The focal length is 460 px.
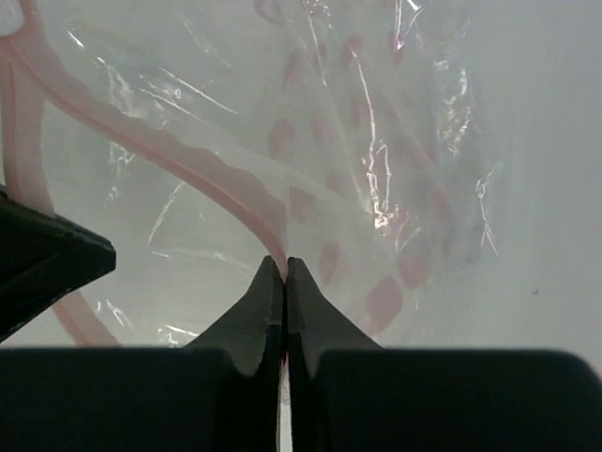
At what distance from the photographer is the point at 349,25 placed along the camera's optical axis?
1.260 feet

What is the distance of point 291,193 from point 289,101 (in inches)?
3.04

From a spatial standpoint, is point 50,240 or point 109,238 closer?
point 50,240

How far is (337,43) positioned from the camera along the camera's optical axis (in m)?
0.383

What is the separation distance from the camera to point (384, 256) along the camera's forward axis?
0.384 metres

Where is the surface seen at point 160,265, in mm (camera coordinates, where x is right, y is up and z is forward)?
(-120, -33, 392)

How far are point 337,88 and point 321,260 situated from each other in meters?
0.144

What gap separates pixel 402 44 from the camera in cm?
38.5

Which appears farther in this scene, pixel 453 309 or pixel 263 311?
pixel 453 309

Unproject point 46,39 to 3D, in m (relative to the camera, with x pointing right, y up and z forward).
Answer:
(-0.218, 0.159, 0.382)

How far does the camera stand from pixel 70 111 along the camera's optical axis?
37.1 centimetres

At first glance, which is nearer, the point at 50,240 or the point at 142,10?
the point at 50,240

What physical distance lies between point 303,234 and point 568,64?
0.863ft

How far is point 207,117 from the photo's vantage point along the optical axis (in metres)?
0.385

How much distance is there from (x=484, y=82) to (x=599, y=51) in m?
0.099

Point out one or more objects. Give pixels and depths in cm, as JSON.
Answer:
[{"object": "zip-top bag", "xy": [380, 110], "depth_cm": 38.4}]

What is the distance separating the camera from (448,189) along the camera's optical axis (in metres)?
0.384

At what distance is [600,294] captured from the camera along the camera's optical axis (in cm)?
38.1
